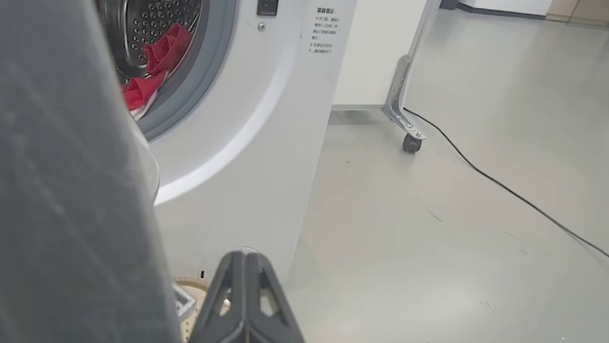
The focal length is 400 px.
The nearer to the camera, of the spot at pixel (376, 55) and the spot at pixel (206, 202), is the spot at pixel (206, 202).
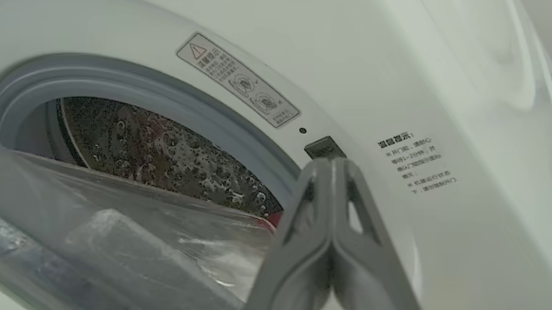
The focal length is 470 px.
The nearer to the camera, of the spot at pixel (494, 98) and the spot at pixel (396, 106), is the spot at pixel (396, 106).
